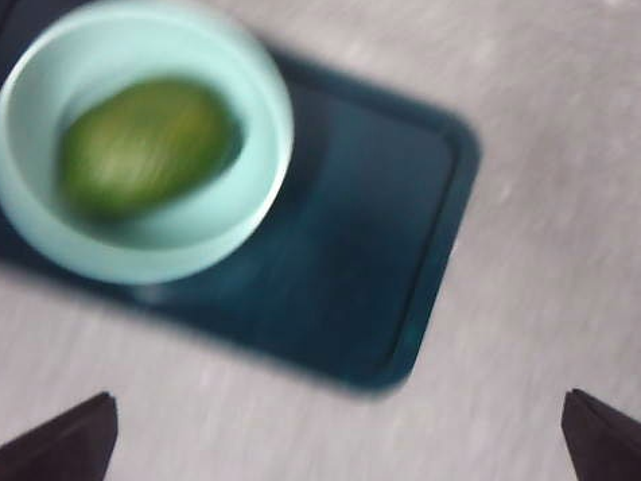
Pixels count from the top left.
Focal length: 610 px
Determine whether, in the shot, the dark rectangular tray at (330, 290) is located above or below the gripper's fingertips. In the shot, the dark rectangular tray at (330, 290) is above the gripper's fingertips.
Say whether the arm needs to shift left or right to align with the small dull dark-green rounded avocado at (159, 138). Looks like left.
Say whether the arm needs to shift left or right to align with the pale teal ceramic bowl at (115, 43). Looks like left.
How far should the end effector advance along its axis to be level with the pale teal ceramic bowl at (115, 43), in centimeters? About 17.9 cm, forward only.
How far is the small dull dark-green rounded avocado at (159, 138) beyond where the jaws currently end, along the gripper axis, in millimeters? Close to 160 mm.
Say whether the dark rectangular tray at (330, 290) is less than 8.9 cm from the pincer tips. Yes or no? no
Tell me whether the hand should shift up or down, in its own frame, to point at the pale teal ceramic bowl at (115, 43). It's up in the gripper's frame.
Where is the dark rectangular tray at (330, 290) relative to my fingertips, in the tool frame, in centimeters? It's 0.5 cm left, 5.1 cm down and 17.9 cm forward in the gripper's frame.
